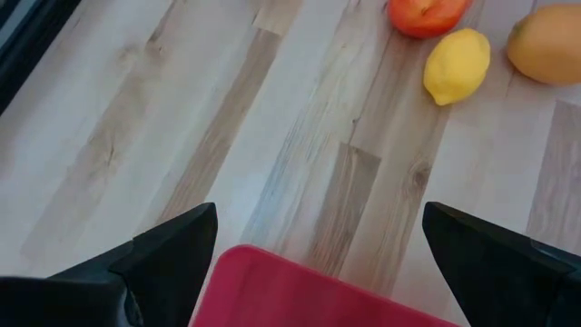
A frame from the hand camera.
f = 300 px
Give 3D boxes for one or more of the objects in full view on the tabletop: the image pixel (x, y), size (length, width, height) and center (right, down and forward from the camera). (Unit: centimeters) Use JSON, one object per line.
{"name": "yellow lemon", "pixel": [459, 63], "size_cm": [6.0, 4.6, 4.3], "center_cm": [14.2, -8.1, 26.0]}

